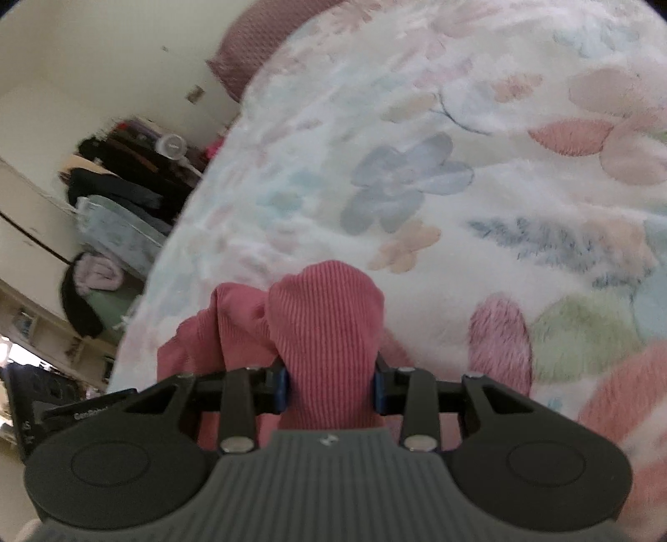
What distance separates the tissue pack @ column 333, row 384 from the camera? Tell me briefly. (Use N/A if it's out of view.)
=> N/A
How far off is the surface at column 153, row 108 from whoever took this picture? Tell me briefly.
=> About 204.2 cm from the camera.
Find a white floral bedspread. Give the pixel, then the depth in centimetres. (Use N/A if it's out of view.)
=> column 458, row 167, 26.5 cm
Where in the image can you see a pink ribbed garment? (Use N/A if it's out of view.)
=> column 325, row 317
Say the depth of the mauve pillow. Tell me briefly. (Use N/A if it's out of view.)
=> Approximately 138.7 cm.
